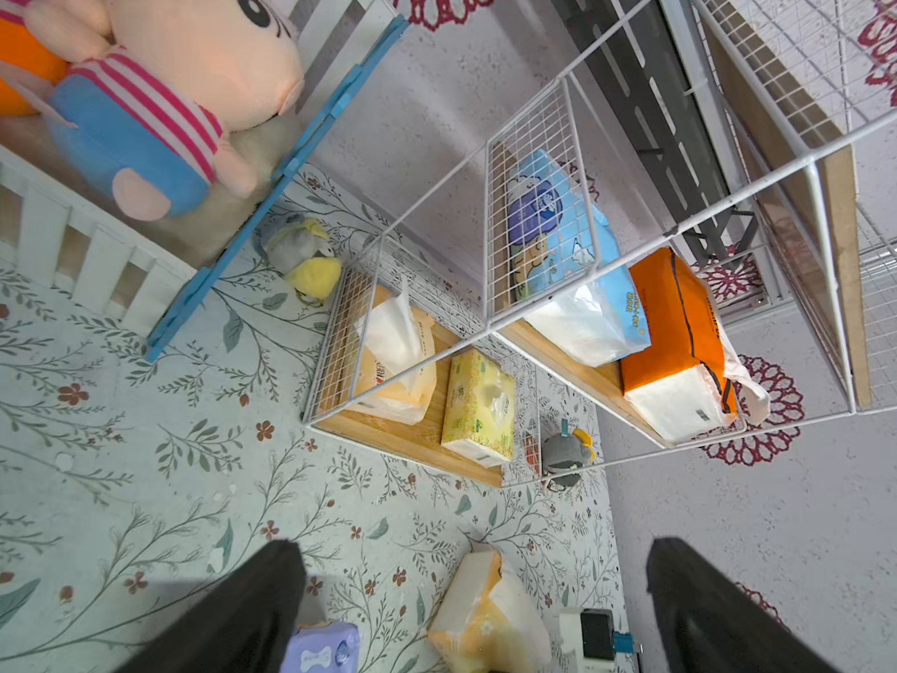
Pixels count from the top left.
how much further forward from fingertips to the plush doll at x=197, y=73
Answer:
Around 23.0 centimeters
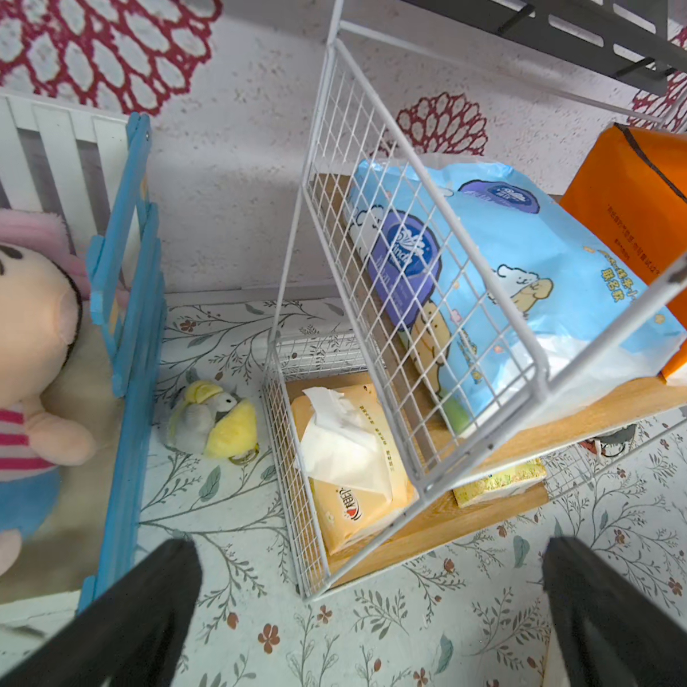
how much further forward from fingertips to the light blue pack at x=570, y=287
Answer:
Around 8.0 centimeters
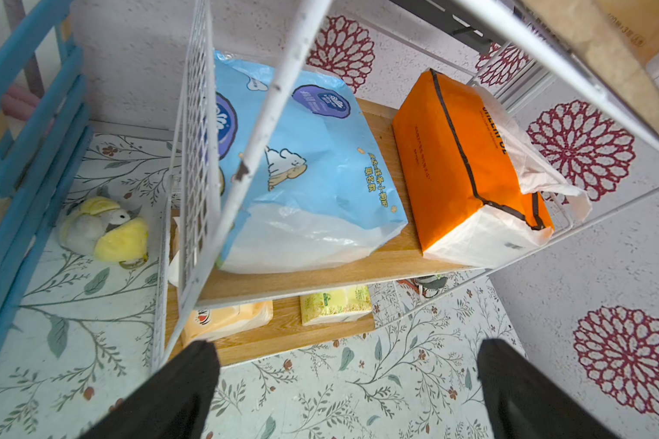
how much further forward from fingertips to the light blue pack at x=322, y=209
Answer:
Around 6.5 centimeters
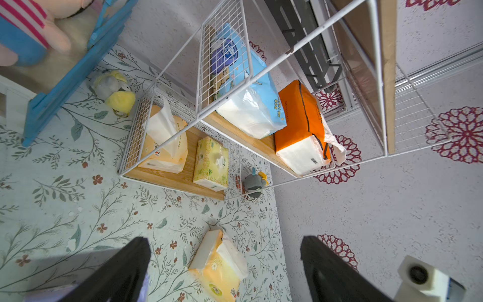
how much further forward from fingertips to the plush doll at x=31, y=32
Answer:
Around 18.1 centimeters
